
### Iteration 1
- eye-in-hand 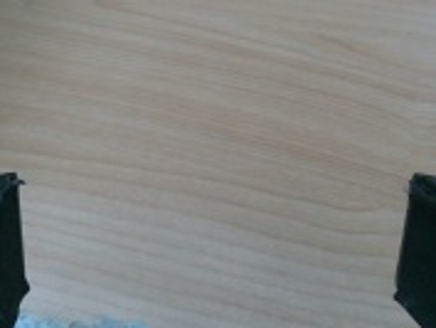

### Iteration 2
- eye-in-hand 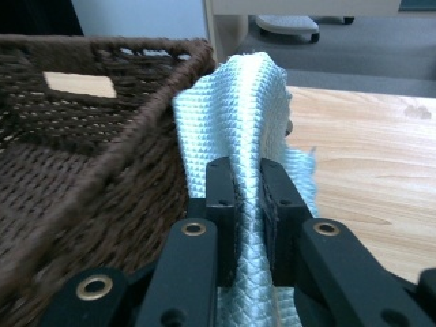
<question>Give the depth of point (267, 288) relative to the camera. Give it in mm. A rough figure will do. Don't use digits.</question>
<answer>Eighty-one millimetres</answer>
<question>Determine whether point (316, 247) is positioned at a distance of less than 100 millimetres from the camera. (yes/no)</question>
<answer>Yes</answer>
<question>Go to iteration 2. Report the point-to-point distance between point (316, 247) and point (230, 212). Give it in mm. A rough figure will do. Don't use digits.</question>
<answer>Twenty-three millimetres</answer>
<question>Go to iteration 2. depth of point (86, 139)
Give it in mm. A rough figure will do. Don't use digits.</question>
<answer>Two hundred ninety-seven millimetres</answer>
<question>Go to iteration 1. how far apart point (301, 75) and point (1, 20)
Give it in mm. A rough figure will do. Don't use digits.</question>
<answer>One hundred fifty-five millimetres</answer>
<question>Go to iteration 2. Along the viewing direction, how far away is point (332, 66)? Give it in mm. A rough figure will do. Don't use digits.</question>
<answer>One thousand five hundred fifty-nine millimetres</answer>
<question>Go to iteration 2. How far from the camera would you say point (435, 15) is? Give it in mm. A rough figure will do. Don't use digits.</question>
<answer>One thousand one hundred forty millimetres</answer>
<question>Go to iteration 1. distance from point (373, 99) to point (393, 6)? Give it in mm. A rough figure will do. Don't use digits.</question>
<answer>Seventy millimetres</answer>
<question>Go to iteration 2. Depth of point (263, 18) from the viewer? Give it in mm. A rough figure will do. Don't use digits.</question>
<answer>One thousand eight hundred forty-nine millimetres</answer>
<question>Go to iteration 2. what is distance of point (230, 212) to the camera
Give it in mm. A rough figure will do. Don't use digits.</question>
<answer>Seventy-six millimetres</answer>
